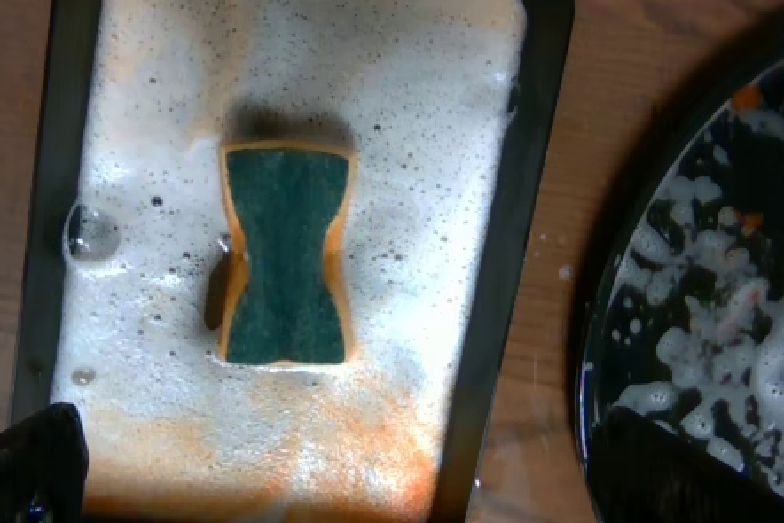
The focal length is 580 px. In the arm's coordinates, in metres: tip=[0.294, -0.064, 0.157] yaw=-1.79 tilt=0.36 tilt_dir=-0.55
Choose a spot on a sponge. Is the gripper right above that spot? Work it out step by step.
Sponge: at (284, 256)
Where the gripper would land: (295, 280)
Gap right in the image ≈ -0.004 m
Gap up in the image ≈ 0.009 m
Image right, in the arm's axes = (cos(yaw), sin(yaw)) = (cos(-1.79), sin(-1.79)) = (-0.217, -0.976)
Image up, in the arm's axes = (-sin(yaw), cos(yaw)) = (0.976, -0.217)
Move = gap right * image right + gap up * image up = -0.004 * (-0.217, -0.976) + 0.009 * (0.976, -0.217) = (0.010, 0.002) m
Goal = tip + move = (0.294, -0.064) + (0.010, 0.002) = (0.304, -0.062) m
Length of the move = sqrt(0.010^2 + 0.002^2) = 0.010 m
Lined up (within 0.02 m)? 0.010 < 0.02, so yes
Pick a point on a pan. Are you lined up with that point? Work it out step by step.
Pan: at (499, 250)
Where the gripper would land: (295, 280)
Gap right in the image ≈ 0.092 m
Gap up in the image ≈ 0.008 m
Image right, in the arm's axes = (cos(yaw), sin(yaw)) = (cos(-1.79), sin(-1.79)) = (-0.217, -0.976)
Image up, in the arm's axes = (-sin(yaw), cos(yaw)) = (0.976, -0.217)
Move = gap right * image right + gap up * image up = 0.092 * (-0.217, -0.976) + 0.008 * (0.976, -0.217) = (-0.012, -0.092) m
Goal = tip + move = (0.294, -0.064) + (-0.012, -0.092) = (0.282, -0.156) m
Length of the move = sqrt((-0.012)^2 + (-0.092)^2) = 0.093 m
Lined up (within 0.02 m)? 0.093 >= 0.02, so no
